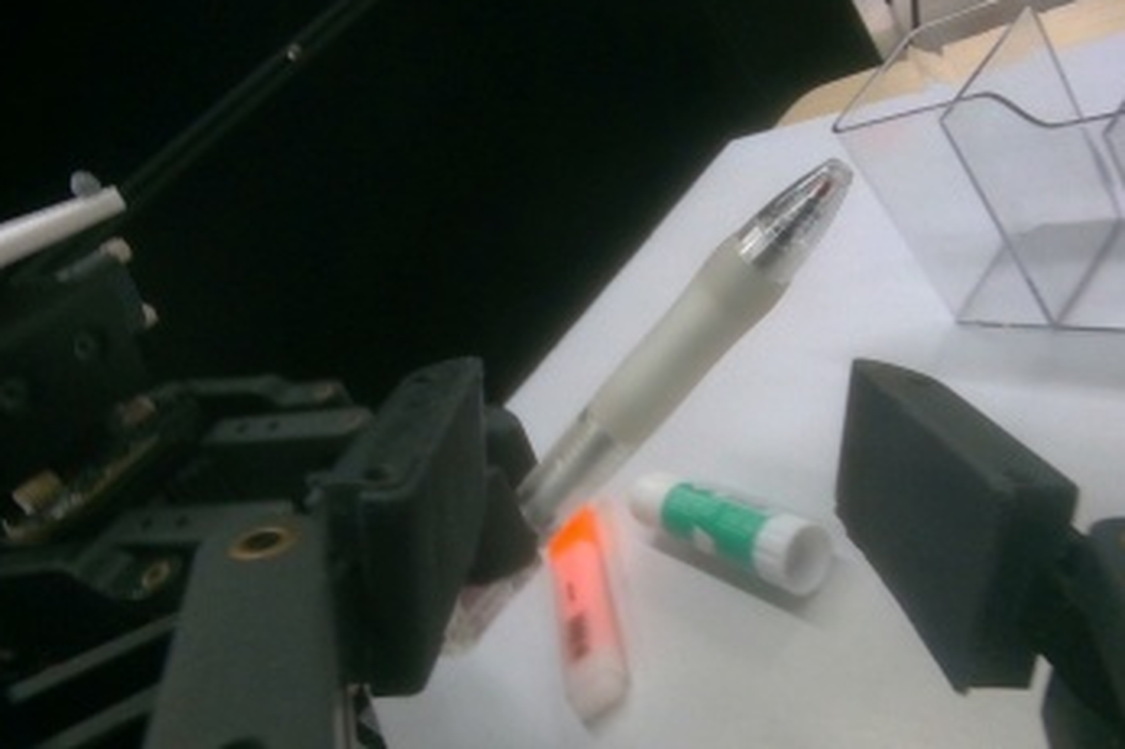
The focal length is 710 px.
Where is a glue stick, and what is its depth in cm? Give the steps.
Position in the image: (740, 530)
Edge pixels: (718, 556), (743, 500)
Apparent size = √((743 − 718)² + (556 − 500)²) = 61 px
True size ≈ 2.3 cm
Depth = focal length × true size ÷ apparent size = 710 × 2.3 ÷ 61 = 26.8 cm
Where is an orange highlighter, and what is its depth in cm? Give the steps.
Position in the image: (588, 620)
Edge pixels: (559, 616), (614, 609)
Apparent size = √((614 − 559)² + (616 − 609)²) = 55 px
True size ≈ 2.4 cm
Depth = focal length × true size ÷ apparent size = 710 × 2.4 ÷ 55 = 31.0 cm
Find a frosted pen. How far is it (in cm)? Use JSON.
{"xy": [740, 283], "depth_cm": 10.3}
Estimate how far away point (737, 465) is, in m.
0.319
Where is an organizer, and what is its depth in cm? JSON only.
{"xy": [1074, 173], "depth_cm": 19.8}
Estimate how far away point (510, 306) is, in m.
1.337
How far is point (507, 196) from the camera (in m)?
1.315
